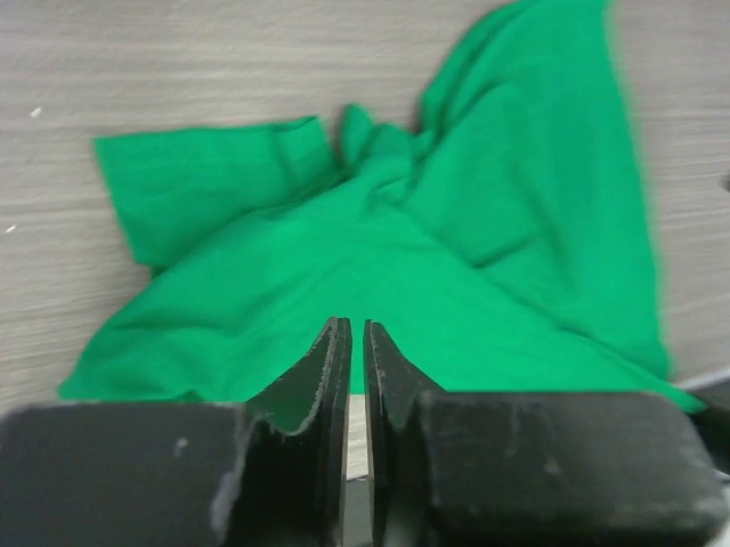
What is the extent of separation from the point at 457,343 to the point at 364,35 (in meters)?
0.256

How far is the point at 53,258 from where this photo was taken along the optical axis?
0.912 feet

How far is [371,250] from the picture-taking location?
12.65 inches

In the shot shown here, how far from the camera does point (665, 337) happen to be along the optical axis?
478 mm

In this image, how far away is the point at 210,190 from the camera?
1.002 feet

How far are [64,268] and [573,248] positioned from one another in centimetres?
40.4

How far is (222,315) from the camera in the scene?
0.283 metres

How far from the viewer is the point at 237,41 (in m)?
0.310

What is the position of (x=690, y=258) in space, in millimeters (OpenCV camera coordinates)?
(355, -20, 485)

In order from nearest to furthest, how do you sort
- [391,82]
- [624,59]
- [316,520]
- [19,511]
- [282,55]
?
[19,511]
[316,520]
[282,55]
[391,82]
[624,59]

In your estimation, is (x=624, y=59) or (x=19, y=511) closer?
(x=19, y=511)

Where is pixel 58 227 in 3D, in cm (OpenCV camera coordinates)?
(-19.3, -3.1, 27.8)

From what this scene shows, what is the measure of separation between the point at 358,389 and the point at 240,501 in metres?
0.316

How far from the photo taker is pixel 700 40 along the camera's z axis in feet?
1.552

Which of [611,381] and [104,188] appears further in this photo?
[611,381]

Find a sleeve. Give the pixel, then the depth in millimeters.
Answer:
[205, 189], 305 millimeters

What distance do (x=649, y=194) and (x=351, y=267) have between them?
0.342 meters

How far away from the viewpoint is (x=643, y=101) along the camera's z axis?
449mm
